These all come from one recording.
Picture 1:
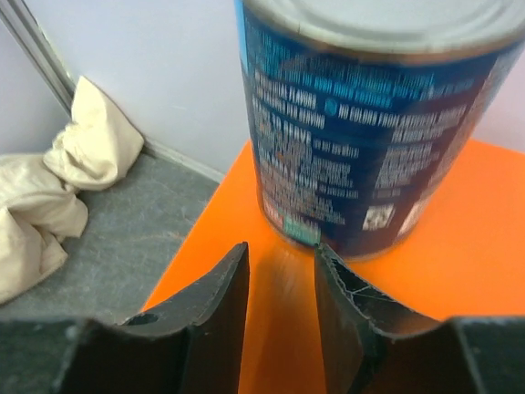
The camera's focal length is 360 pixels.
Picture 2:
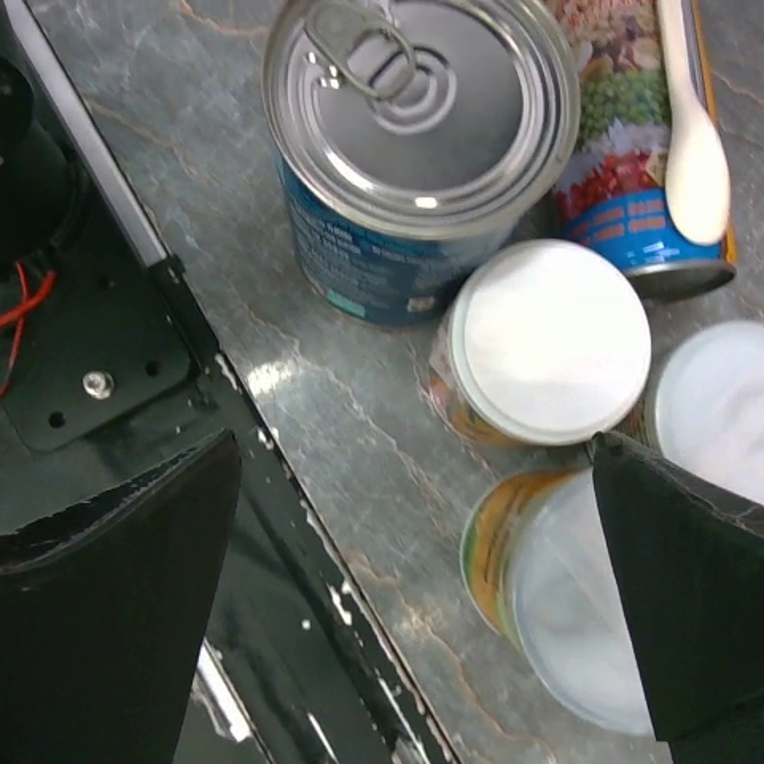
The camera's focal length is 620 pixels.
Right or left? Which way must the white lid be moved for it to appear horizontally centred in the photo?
Left.

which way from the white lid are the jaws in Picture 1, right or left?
Left.

